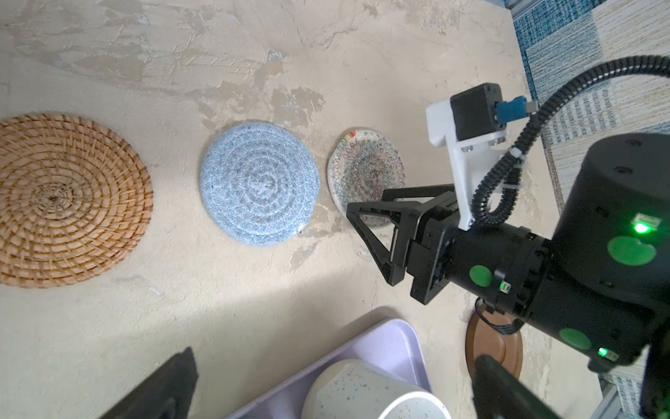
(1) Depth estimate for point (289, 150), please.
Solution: 27.3 cm
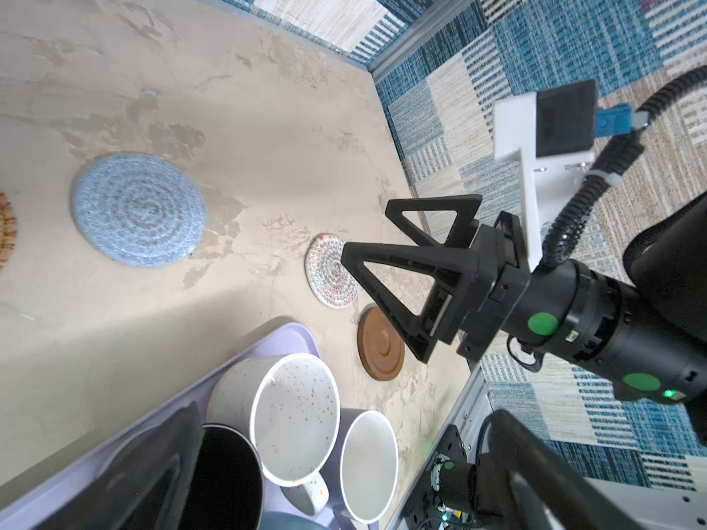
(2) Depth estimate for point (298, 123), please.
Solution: 46.2 cm
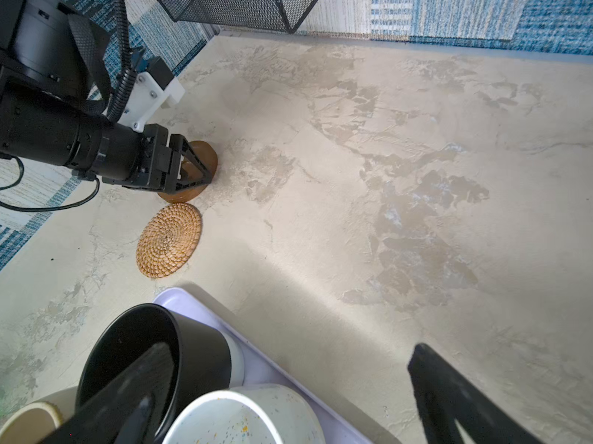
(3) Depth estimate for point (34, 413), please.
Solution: 19.9 cm
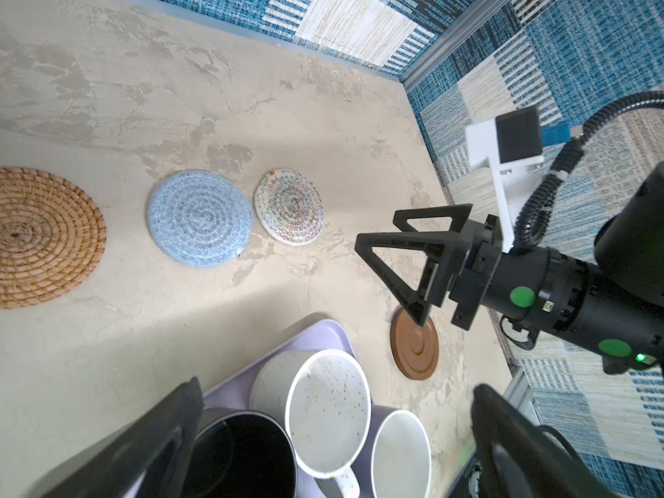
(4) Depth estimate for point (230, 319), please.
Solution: 30.4 cm
